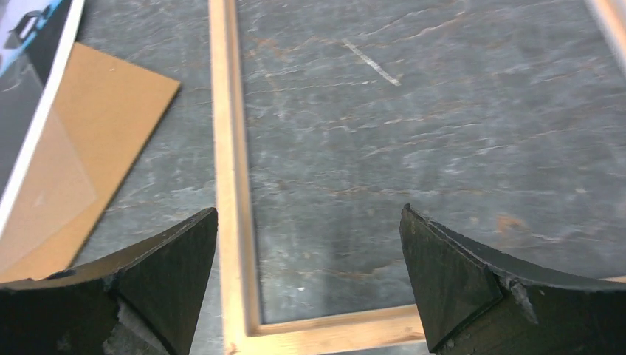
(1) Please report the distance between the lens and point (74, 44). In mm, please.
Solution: 346 mm
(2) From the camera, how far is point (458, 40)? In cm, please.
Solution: 26.7 cm
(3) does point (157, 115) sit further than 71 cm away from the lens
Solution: nope
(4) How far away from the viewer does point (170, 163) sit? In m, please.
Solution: 0.284 m
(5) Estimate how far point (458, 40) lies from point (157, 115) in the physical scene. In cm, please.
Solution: 27.5 cm
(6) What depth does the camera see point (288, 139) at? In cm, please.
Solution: 26.9 cm
